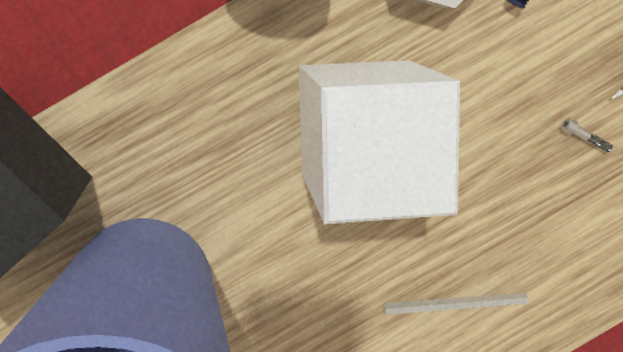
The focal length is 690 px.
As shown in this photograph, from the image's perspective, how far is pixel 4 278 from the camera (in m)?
0.268

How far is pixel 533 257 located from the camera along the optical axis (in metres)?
0.296

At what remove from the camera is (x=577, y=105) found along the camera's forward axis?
0.280m

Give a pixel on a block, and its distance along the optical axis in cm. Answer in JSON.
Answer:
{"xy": [379, 140], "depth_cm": 21.0}

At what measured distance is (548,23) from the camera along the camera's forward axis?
269 millimetres

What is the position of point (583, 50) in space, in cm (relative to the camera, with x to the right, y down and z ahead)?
(10.9, -5.0, 27.5)

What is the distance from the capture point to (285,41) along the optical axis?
0.845 feet

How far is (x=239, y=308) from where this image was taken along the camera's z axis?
28.5 centimetres

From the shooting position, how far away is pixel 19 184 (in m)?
0.209

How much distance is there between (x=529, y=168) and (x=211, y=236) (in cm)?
13.2

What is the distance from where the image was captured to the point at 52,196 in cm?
21.9

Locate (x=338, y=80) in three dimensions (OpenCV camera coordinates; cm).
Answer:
(0.9, -3.1, 21.8)
